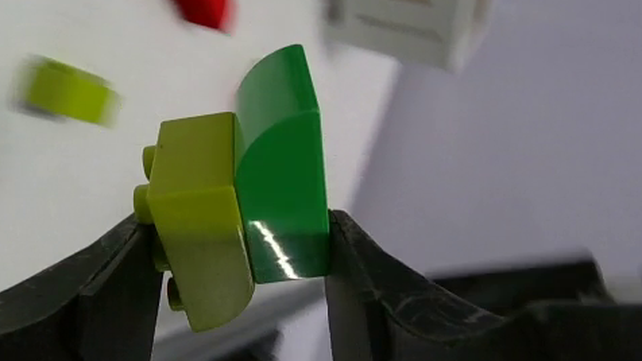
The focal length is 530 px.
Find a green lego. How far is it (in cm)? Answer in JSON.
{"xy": [278, 131], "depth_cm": 10.6}
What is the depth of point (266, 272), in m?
0.13
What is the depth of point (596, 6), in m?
0.70
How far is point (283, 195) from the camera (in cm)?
11.5
